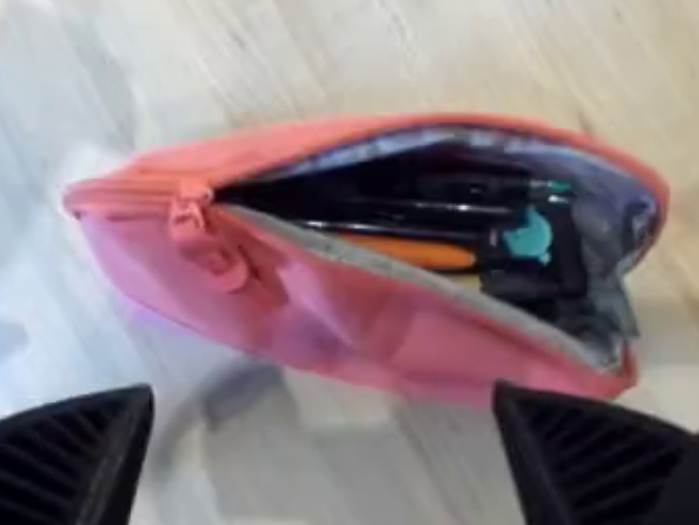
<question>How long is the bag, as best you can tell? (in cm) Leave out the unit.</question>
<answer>21.5</answer>
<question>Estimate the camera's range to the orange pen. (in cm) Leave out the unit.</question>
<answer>29.7</answer>
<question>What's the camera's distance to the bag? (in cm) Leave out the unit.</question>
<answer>27.3</answer>
